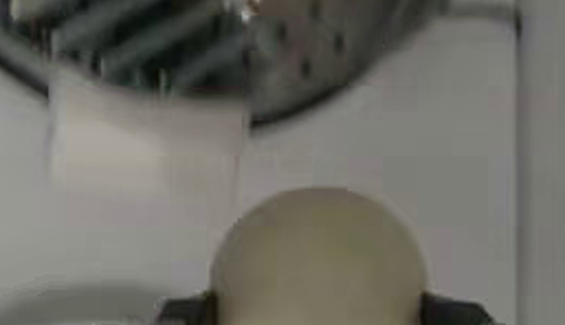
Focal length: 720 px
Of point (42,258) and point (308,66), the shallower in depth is point (308,66).
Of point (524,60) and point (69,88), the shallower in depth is point (69,88).
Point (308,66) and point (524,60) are 0.28 meters apart.
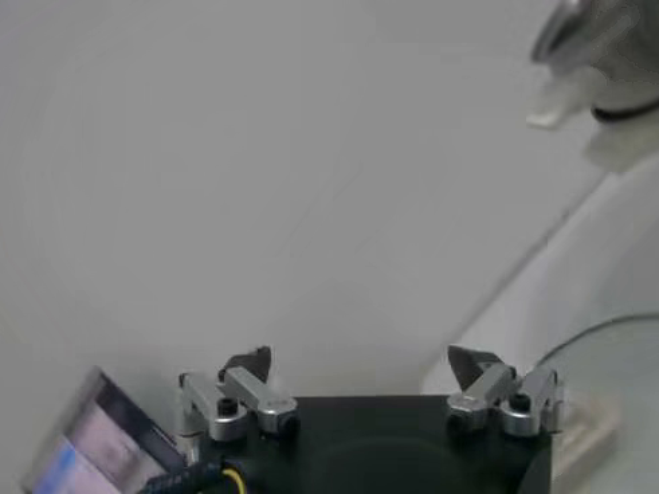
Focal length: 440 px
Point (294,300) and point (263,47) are 0.39 meters apart.
